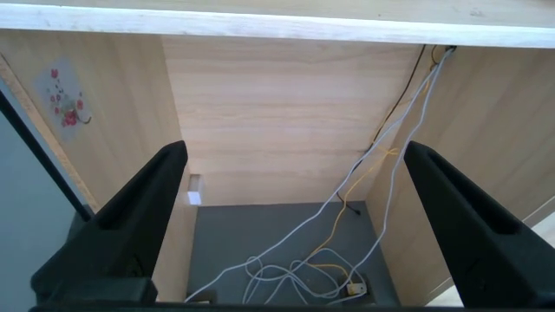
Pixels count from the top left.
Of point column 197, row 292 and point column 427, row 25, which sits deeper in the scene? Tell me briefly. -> Point column 197, row 292, by depth.
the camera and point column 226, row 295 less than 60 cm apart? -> Nope.
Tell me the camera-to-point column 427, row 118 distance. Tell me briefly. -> It's roughly 85.7 cm from the lens.
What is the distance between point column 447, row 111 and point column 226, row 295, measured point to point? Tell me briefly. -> Somewhere around 89.8 cm.
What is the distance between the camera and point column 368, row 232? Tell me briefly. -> Point column 368, row 232 sits about 119.1 cm away.
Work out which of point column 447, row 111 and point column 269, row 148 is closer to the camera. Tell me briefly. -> Looks like point column 447, row 111.
